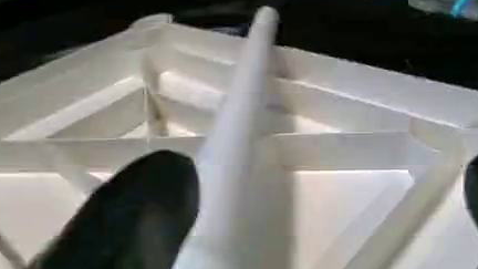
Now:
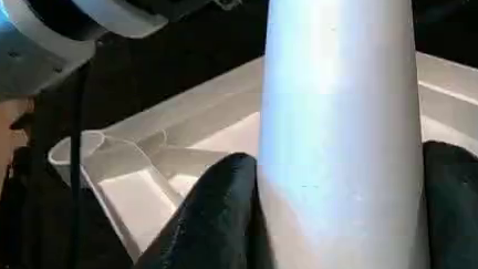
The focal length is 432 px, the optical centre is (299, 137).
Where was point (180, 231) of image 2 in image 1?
on the gripper
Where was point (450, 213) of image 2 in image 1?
on the gripper
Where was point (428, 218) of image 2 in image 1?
on the gripper
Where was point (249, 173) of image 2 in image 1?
on the gripper
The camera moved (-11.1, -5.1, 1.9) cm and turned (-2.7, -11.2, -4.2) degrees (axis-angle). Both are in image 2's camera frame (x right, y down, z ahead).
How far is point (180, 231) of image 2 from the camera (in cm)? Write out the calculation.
Same point in image 1: it moves with the camera, so can't triangulate
Depth ~ 7.5 cm
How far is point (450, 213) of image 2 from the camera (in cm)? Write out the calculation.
Same point in image 1: it moves with the camera, so can't triangulate
Depth ~ 8.4 cm
